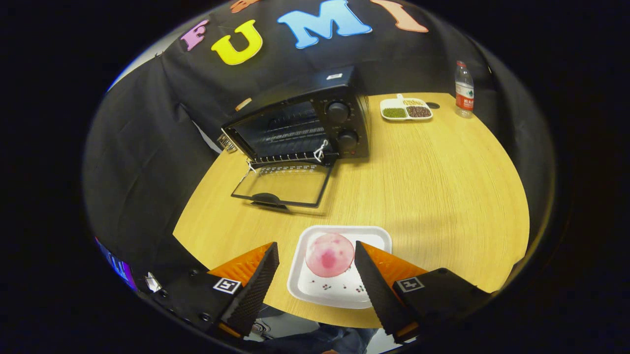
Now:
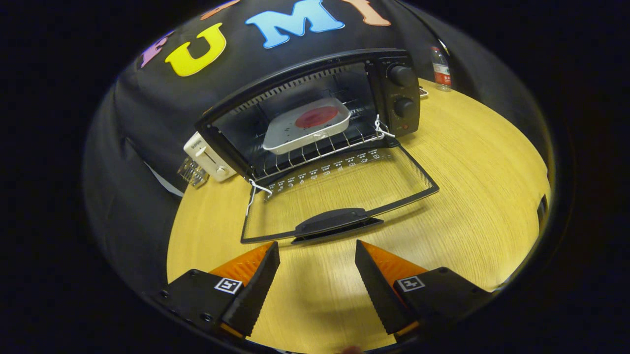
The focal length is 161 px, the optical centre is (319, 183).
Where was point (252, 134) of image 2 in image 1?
[263, 130]
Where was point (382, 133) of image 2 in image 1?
[322, 155]
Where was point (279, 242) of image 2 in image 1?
[250, 202]
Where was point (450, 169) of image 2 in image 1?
[367, 198]
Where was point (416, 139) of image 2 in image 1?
[366, 164]
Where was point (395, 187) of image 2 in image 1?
[317, 194]
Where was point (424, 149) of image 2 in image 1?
[364, 174]
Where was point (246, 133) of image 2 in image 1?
[259, 129]
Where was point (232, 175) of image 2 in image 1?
hidden
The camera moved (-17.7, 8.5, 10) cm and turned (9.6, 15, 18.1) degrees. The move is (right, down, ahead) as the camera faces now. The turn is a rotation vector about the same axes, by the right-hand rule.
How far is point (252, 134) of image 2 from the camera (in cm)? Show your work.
In image 1: (263, 130)
Lens distortion: too large to triangulate
Depth ≈ 32.5 cm
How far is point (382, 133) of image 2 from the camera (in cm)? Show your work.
In image 1: (322, 155)
Lens distortion: too large to triangulate
Depth ≈ 20.7 cm
